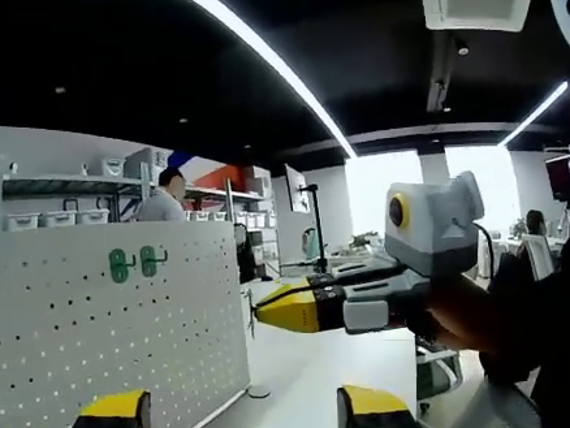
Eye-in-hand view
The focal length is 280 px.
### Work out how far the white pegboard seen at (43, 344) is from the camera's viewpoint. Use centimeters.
About 18.6 cm from the camera.

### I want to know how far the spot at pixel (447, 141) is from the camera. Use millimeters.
Approximately 5175 mm.

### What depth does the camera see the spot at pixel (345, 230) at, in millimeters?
It's roughly 5876 mm from the lens.

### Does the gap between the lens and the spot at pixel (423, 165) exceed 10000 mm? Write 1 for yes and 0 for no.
0

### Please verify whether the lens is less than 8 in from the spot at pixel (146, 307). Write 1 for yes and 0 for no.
0

